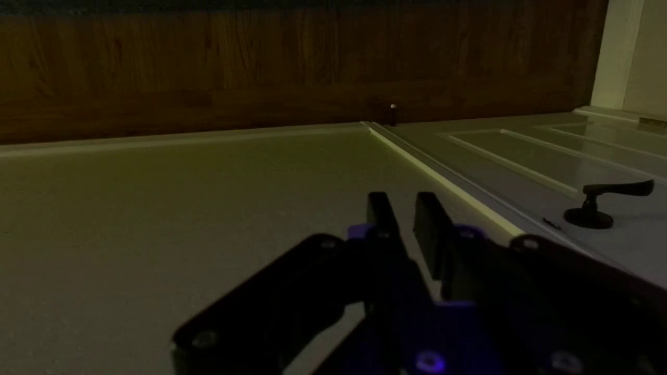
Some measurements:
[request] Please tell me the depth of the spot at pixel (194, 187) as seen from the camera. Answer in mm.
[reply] The spot at pixel (194, 187) sits about 801 mm away.
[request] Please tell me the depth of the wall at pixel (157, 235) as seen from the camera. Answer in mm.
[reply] The wall at pixel (157, 235) sits about 594 mm away.
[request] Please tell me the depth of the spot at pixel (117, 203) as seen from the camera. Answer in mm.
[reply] The spot at pixel (117, 203) sits about 729 mm away.
